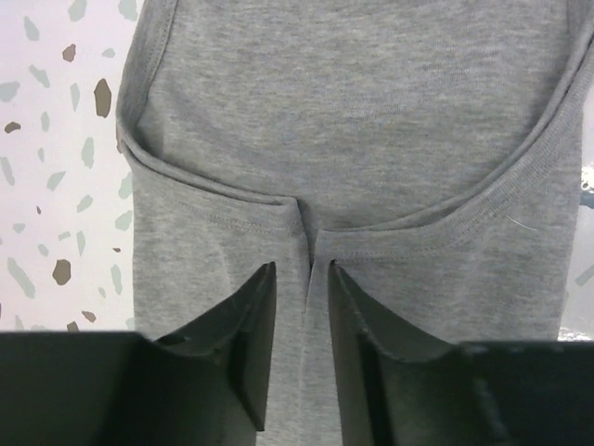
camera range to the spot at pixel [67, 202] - 0.220 m
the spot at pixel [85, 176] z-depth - 0.213 m
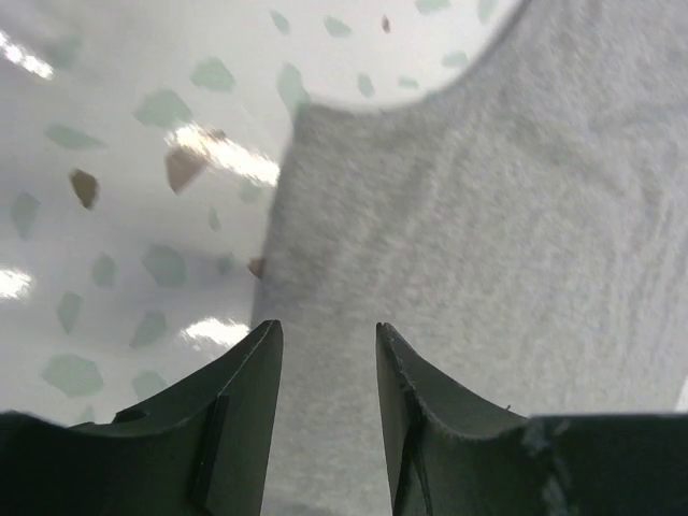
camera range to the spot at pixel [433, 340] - 0.229 m
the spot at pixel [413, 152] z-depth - 0.193 m
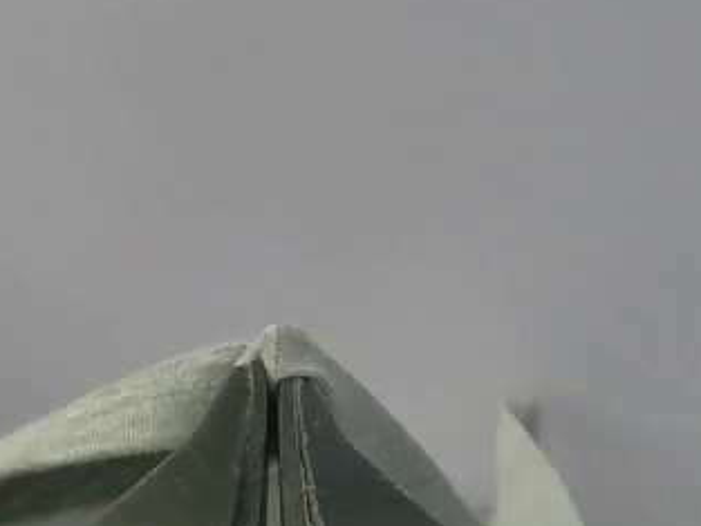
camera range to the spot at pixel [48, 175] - 0.605 m
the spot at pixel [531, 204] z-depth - 0.492 m
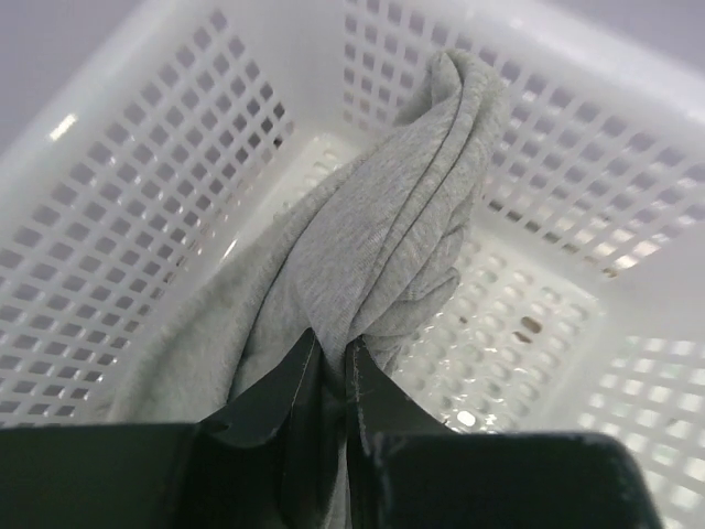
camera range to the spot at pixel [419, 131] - 0.147 m
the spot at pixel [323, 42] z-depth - 0.197 m
